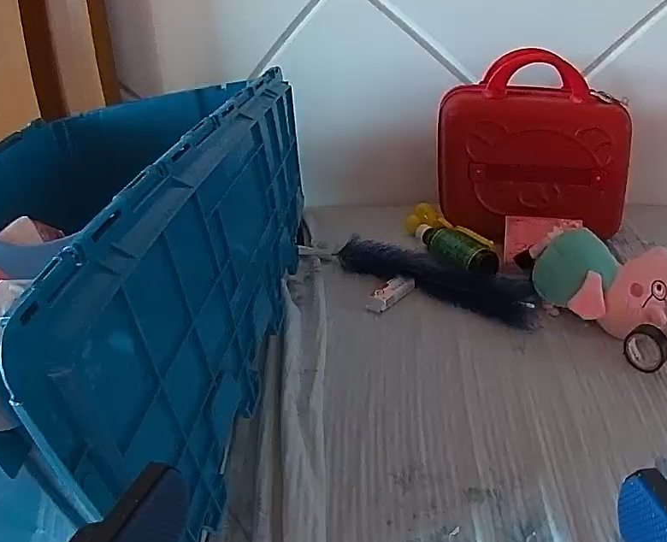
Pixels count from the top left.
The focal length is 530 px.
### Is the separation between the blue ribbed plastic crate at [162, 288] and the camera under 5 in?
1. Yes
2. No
2. No

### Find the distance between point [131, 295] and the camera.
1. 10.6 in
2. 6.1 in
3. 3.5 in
1. 10.6 in

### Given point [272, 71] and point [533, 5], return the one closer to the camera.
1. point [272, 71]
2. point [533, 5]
1. point [272, 71]

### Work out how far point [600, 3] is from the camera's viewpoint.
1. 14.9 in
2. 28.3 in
2. 28.3 in

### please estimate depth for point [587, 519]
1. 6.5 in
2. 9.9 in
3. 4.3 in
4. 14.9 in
4. 14.9 in

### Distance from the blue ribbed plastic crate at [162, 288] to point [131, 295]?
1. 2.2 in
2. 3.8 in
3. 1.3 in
3. 1.3 in

